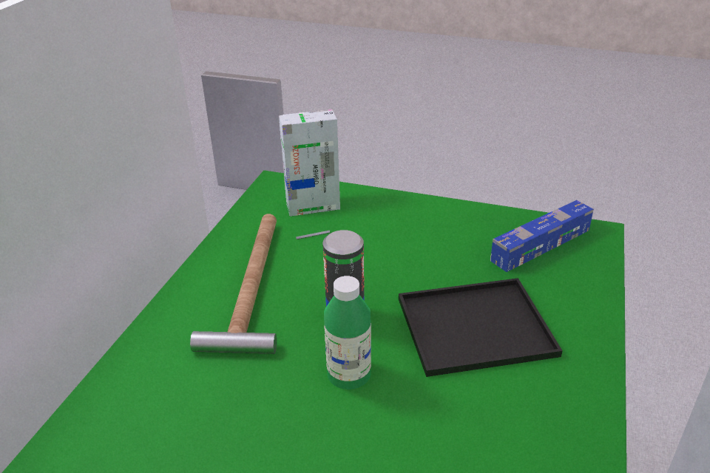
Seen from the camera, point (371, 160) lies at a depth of 3014mm.
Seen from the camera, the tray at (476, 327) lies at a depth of 926mm.
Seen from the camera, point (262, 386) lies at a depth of 847mm.
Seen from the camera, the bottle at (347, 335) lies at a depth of 789mm.
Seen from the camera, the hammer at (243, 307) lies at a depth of 935mm.
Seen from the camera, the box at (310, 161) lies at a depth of 1115mm.
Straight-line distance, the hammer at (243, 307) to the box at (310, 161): 298mm.
